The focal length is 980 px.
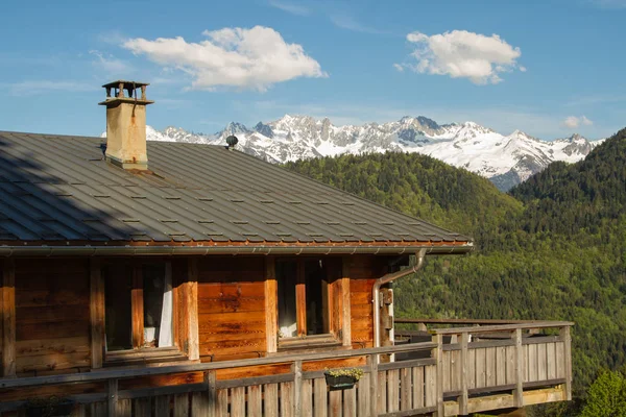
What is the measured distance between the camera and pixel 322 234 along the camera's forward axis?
1439cm

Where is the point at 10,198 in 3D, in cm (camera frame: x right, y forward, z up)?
(-391, 1267, 13)

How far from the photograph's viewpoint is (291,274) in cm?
1509

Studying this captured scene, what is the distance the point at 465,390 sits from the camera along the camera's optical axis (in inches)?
578

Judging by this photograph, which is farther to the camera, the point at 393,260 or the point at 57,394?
the point at 393,260

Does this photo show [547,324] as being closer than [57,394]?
No

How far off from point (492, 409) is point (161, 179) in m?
6.46

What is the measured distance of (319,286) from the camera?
15.4m

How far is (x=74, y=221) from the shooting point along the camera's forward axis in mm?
12273

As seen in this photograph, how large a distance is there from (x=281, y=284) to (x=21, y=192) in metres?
4.13

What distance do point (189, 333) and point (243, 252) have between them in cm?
141

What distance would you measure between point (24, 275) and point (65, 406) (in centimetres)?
239

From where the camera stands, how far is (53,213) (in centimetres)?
1243

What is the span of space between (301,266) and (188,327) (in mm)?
2361

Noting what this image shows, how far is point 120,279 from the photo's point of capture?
1312cm

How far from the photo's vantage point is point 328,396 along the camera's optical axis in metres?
12.9

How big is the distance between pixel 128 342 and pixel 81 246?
2139 mm

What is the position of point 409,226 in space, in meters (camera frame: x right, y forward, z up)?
(1.59, 16.11, -0.30)

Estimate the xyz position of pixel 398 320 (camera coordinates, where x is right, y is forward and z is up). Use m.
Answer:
(1.65, 19.02, -2.18)

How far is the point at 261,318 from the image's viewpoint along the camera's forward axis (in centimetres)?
1440
